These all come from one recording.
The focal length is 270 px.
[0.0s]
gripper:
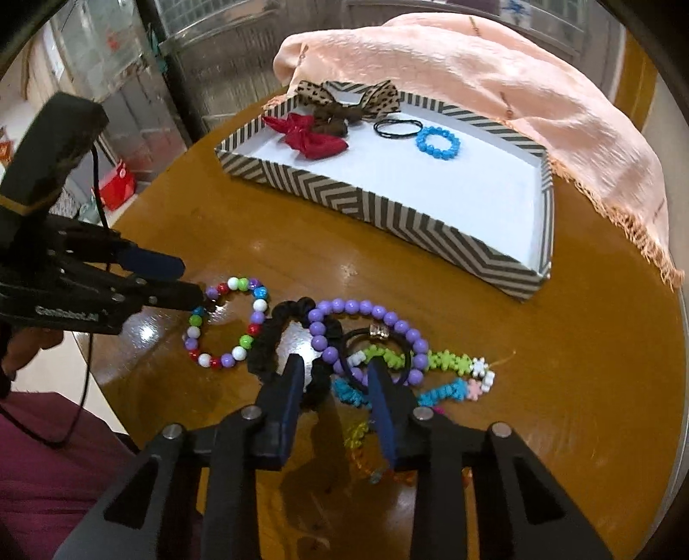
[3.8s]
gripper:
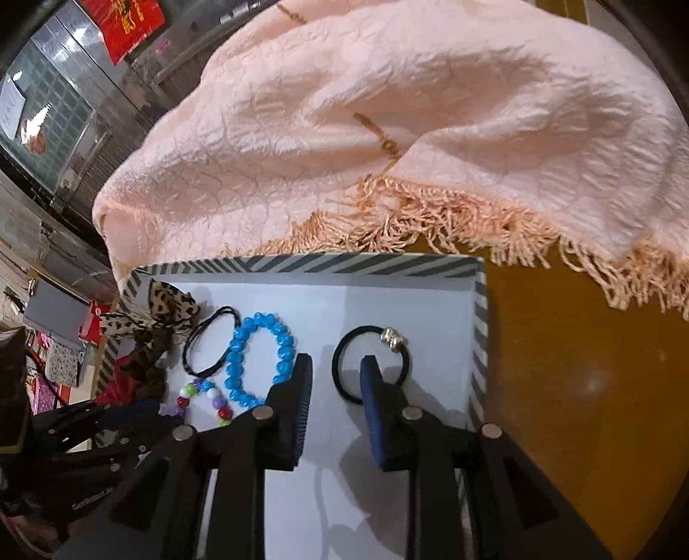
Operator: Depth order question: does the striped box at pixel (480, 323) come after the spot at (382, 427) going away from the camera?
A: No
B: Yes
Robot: B
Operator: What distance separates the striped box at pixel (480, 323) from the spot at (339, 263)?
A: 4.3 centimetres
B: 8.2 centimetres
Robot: B
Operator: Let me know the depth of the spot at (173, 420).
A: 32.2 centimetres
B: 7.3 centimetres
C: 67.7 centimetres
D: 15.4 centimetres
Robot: D
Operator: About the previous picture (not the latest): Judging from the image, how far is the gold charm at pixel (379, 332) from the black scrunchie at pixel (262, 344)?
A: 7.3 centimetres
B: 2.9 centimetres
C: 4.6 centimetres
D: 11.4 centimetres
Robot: A
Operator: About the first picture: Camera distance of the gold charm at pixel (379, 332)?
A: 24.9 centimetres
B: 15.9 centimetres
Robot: B
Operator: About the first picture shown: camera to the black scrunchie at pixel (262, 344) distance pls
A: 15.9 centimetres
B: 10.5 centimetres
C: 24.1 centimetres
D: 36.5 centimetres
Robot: A
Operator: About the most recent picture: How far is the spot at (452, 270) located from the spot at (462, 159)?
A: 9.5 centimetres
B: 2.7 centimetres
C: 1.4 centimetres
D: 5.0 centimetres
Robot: A
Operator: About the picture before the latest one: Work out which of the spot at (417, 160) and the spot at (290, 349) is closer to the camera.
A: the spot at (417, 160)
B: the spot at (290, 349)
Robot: B
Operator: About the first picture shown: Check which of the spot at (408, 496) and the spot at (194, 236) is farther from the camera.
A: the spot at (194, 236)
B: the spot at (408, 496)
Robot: A
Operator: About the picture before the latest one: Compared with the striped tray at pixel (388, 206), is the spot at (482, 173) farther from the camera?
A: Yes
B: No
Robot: A
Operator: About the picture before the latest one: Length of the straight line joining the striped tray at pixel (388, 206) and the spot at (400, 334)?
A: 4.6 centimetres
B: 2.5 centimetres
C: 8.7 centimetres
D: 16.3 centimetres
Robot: C
